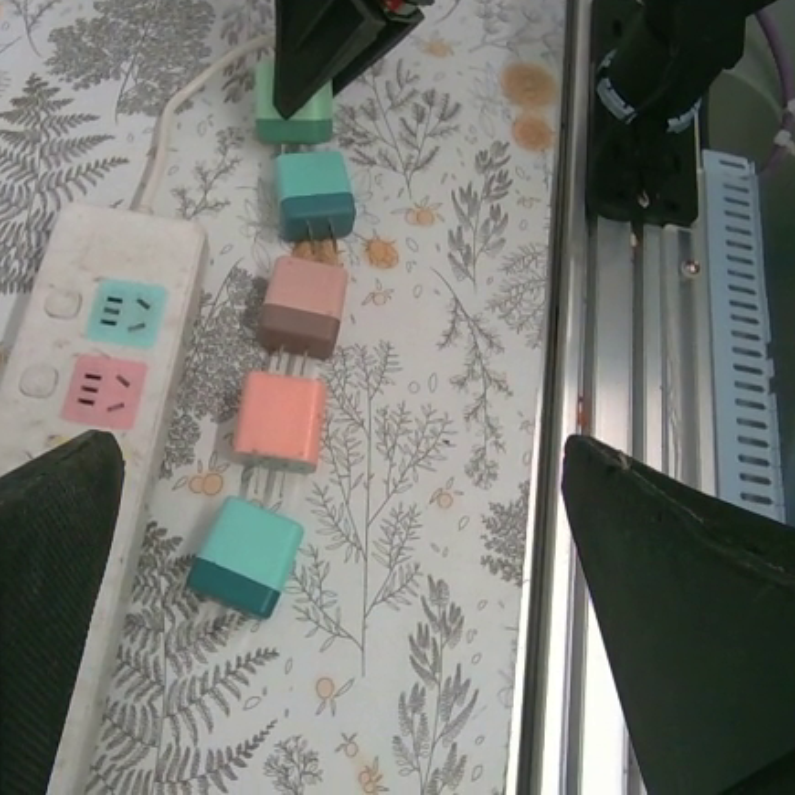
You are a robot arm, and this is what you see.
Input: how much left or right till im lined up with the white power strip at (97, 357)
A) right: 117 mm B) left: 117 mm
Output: B) left: 117 mm
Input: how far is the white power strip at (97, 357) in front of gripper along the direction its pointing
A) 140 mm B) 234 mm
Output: A) 140 mm
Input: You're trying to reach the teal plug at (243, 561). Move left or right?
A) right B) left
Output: B) left
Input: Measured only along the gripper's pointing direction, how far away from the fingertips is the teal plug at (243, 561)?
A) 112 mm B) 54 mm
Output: B) 54 mm
